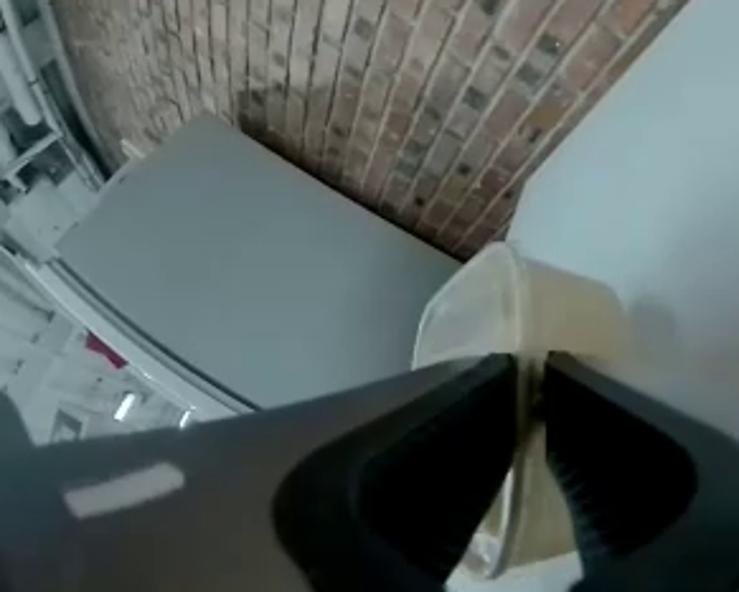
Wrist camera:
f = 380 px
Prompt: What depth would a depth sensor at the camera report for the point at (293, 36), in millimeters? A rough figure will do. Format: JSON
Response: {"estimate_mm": 671}

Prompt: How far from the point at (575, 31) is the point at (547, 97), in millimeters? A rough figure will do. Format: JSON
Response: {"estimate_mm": 126}

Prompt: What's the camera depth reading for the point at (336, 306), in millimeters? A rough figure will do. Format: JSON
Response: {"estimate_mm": 853}

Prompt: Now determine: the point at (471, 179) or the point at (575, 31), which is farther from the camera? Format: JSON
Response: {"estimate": "point at (471, 179)"}

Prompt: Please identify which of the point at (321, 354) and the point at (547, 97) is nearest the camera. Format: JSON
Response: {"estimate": "point at (547, 97)"}

